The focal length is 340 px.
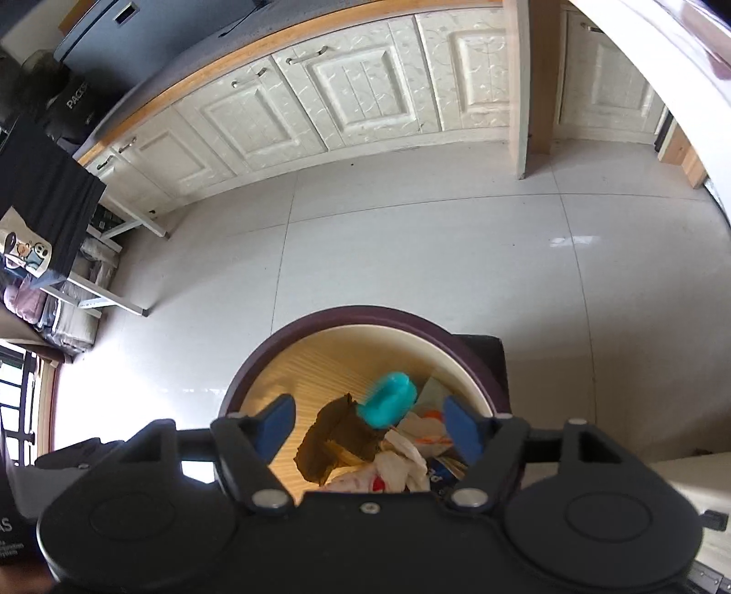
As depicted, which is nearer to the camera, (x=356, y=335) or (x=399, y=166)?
(x=356, y=335)

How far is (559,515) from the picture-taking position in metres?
0.046

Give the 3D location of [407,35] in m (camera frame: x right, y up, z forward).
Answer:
(0.076, 0.618, 0.552)

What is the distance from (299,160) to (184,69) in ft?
1.575

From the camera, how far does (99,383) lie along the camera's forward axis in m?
1.071

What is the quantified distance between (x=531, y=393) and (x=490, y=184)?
541mm

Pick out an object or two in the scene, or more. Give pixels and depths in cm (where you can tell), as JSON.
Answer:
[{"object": "bin", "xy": [365, 315], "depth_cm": 25.3}, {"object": "teal bottle cap", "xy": [389, 400]}, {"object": "metal rack", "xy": [91, 292]}]

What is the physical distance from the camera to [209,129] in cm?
81.2

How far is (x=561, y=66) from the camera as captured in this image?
54.8 centimetres

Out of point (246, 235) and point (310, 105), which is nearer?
point (310, 105)

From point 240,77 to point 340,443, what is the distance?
85.0 centimetres

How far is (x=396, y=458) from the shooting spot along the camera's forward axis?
34.0 centimetres

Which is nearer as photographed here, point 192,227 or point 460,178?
point 460,178

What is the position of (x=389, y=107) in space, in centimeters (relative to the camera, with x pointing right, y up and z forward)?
(4.3, 55.2, 77.4)

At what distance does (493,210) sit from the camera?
2.602 ft

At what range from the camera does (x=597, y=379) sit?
0.604 metres

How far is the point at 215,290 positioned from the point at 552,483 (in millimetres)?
1073

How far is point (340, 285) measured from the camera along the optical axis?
85.4cm
